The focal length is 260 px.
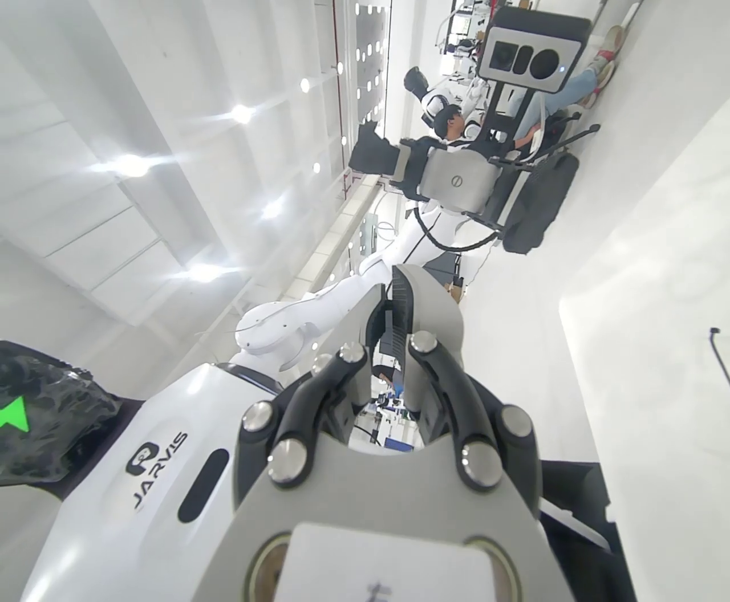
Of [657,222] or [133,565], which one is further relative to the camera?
[657,222]

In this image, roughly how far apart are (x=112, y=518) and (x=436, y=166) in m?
0.484

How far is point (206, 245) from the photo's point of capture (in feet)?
15.005

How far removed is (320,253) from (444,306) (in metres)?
7.040

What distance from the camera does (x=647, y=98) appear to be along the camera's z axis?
4.463 ft

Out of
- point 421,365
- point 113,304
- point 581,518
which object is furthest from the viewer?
point 113,304

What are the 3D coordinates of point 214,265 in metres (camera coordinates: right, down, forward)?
(-3.221, -0.302, 4.737)

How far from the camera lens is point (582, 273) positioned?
0.469 m

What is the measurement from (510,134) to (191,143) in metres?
5.241

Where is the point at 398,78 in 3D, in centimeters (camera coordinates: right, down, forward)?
(30.2, -513.5, 641.3)

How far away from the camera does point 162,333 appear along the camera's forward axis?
4149 mm

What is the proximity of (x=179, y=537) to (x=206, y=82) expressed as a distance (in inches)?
220.45

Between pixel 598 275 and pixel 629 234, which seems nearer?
pixel 629 234

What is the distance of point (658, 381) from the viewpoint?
0.950 feet

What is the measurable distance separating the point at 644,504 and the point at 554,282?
1.835 m

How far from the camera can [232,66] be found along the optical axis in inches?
163.81

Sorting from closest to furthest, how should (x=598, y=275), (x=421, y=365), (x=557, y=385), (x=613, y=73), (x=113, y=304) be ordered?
(x=421, y=365) < (x=598, y=275) < (x=557, y=385) < (x=613, y=73) < (x=113, y=304)

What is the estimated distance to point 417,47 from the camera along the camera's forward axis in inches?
236.66

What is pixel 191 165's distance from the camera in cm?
398.1

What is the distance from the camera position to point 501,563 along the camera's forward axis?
0.154 feet

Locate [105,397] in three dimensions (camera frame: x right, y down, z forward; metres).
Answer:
(-0.448, 0.185, 0.405)

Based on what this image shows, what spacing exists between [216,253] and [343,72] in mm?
5362
